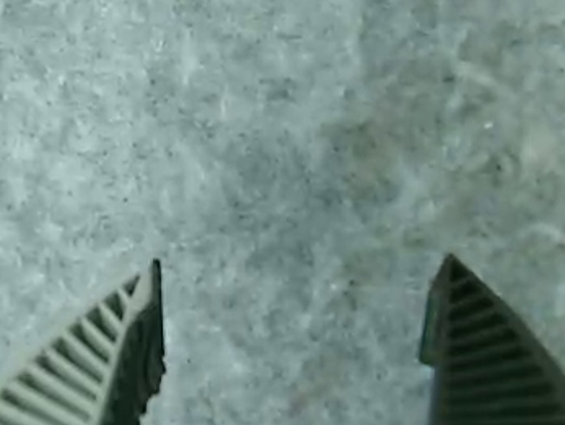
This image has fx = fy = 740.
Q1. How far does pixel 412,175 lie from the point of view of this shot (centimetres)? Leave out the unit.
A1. 15.7

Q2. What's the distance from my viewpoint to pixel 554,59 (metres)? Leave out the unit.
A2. 0.159

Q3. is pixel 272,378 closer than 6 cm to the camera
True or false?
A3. False

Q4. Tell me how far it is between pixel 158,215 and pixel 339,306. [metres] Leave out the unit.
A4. 0.042

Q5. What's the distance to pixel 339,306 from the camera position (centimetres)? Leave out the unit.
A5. 15.7

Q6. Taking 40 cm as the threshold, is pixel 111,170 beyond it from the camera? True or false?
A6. False

